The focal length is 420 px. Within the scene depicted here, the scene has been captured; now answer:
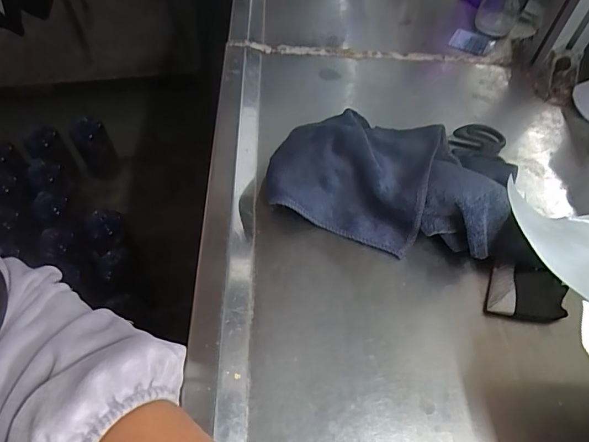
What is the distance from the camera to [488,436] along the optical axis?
28.1 centimetres

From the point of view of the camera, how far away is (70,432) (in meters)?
0.207

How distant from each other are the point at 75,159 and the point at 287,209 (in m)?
0.940

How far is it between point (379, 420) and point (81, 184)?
3.551 feet

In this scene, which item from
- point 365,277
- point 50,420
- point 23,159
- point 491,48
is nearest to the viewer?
point 50,420

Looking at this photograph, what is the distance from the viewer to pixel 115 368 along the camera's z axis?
22.1cm

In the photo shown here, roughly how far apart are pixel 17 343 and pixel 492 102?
0.545m

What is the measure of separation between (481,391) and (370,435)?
0.289ft

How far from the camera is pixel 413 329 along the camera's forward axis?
32.1cm

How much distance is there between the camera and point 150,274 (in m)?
0.836

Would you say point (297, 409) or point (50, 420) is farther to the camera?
point (297, 409)

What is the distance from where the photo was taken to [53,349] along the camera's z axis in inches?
9.07

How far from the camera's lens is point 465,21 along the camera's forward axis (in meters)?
0.623

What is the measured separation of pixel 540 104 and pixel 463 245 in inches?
10.94

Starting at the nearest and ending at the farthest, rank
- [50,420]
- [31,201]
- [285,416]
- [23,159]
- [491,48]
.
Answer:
[50,420] → [285,416] → [491,48] → [31,201] → [23,159]

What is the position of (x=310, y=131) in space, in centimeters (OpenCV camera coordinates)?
(1.5, -8.2, 38.1)

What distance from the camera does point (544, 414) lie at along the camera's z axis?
291mm

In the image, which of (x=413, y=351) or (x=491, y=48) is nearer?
(x=413, y=351)

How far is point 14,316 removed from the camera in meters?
0.244

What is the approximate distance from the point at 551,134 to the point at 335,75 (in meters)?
0.260

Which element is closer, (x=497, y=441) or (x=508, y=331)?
(x=497, y=441)

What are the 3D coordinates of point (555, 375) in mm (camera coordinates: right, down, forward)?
(192, 114, 306)

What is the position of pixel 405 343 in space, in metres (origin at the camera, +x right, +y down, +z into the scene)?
(0.084, 0.092, 0.314)
